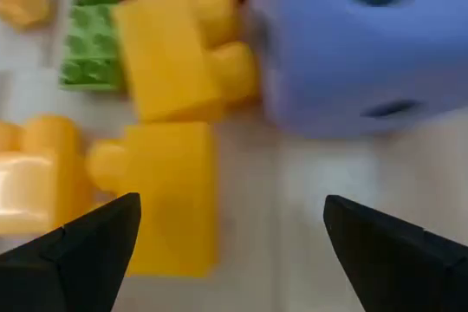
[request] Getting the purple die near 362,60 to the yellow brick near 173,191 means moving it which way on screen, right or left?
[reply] left
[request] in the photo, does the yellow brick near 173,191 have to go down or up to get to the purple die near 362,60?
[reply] up
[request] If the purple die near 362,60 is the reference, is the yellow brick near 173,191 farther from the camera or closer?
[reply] farther
